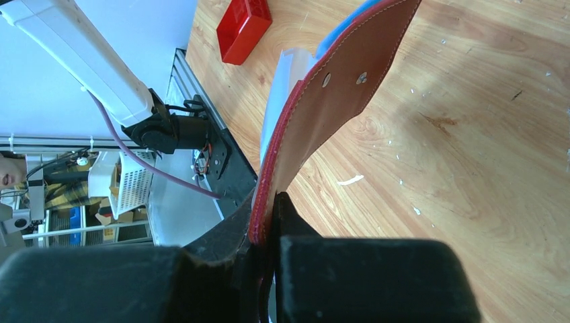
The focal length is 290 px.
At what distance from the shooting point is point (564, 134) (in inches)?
6.29

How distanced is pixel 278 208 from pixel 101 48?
365 mm

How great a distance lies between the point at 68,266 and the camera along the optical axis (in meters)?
0.032

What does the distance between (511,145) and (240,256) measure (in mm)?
193

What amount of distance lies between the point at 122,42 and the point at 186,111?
27.0 cm

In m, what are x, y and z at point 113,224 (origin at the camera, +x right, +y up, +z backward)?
(-2.244, -0.858, -3.805)

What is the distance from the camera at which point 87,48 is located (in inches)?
13.48

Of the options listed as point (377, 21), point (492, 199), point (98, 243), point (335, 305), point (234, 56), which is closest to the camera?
point (335, 305)

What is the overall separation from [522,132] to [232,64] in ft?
1.349

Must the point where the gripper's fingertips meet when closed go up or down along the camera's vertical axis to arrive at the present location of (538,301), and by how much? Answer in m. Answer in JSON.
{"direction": "down", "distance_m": 0.065}

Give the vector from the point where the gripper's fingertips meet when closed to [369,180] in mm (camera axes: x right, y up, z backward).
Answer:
(86, -1, -116)

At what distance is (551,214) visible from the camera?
0.540ft

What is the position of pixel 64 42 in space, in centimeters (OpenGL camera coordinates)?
(-24.9, 13.5, -32.7)

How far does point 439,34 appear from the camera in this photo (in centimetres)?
21.4

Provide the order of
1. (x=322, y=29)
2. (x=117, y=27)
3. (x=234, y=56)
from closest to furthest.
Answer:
(x=322, y=29)
(x=234, y=56)
(x=117, y=27)

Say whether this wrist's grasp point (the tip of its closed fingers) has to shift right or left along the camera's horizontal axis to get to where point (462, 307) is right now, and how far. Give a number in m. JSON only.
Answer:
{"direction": "right", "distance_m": 0.025}

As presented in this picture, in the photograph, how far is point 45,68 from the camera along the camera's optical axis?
2.054ft

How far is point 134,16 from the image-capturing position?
0.638m

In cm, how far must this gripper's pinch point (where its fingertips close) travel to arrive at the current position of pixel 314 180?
18.1

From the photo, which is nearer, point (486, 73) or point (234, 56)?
point (486, 73)

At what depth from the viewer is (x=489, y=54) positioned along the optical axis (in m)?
0.189

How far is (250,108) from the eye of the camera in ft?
1.439

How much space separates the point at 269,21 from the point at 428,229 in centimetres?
32.0

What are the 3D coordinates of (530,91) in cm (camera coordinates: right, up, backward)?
(14.9, 4.1, -17.2)

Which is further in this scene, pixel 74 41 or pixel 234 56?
pixel 234 56

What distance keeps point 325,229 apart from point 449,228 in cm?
12.8

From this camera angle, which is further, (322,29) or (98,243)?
(98,243)
